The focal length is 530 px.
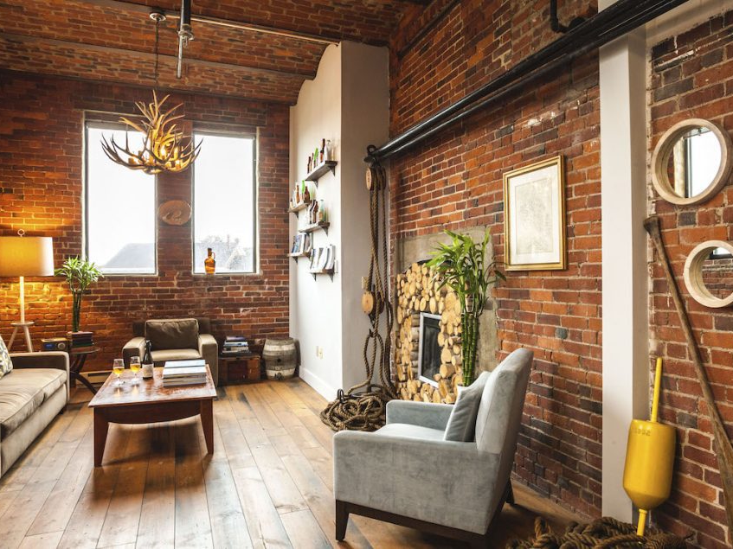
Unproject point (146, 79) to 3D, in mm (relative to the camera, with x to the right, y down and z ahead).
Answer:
(-2549, -2267, 6377)

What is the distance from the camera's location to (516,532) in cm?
260

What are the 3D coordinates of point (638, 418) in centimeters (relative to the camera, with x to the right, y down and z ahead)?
(122, 65, 233)

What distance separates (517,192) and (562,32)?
89 centimetres

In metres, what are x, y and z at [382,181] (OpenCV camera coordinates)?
(0.15, -0.86, 4.97)

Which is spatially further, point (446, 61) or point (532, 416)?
point (446, 61)

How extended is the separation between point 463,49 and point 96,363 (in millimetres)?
5265

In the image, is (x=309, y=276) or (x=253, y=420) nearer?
(x=253, y=420)

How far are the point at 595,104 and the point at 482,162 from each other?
103cm

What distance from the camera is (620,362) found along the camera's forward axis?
2.39 m

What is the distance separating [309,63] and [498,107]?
127 inches

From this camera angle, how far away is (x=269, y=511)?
291 centimetres

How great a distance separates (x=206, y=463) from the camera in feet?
12.0

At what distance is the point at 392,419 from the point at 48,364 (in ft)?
11.5

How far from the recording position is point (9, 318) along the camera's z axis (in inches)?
237

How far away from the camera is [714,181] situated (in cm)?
202

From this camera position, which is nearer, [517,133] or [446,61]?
[517,133]

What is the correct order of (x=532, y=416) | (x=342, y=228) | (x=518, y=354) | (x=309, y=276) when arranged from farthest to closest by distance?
1. (x=309, y=276)
2. (x=342, y=228)
3. (x=532, y=416)
4. (x=518, y=354)

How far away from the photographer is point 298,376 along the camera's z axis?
6.64 m

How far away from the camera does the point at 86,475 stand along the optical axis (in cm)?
352

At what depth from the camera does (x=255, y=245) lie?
23.0 feet

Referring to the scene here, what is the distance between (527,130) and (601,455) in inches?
71.9

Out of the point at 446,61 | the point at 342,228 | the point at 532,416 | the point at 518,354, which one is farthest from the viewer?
the point at 342,228
